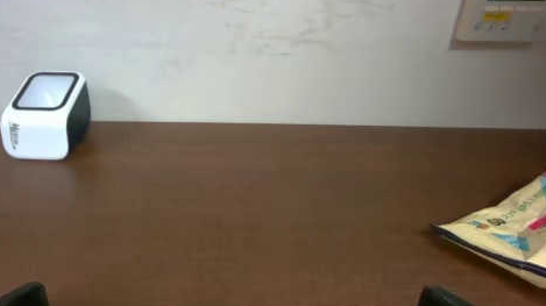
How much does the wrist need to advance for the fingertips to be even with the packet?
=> 21.2 centimeters
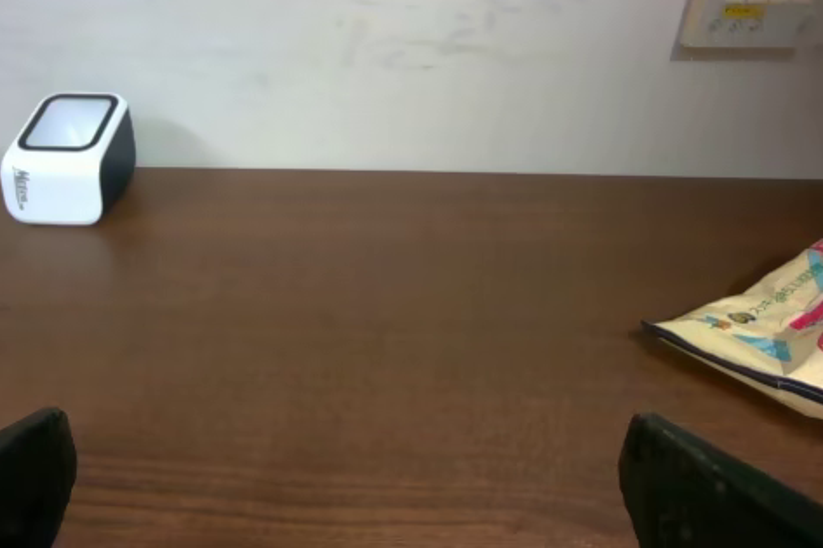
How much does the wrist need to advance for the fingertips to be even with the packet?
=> 21.2 centimeters
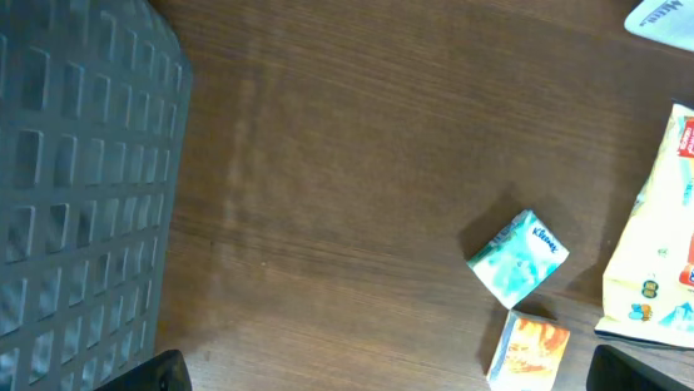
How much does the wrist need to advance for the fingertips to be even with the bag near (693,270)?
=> 21.6 centimeters
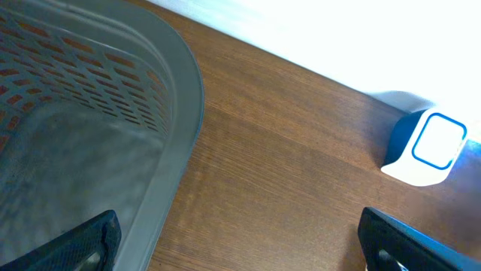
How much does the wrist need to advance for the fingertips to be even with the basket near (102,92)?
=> 21.9 centimeters
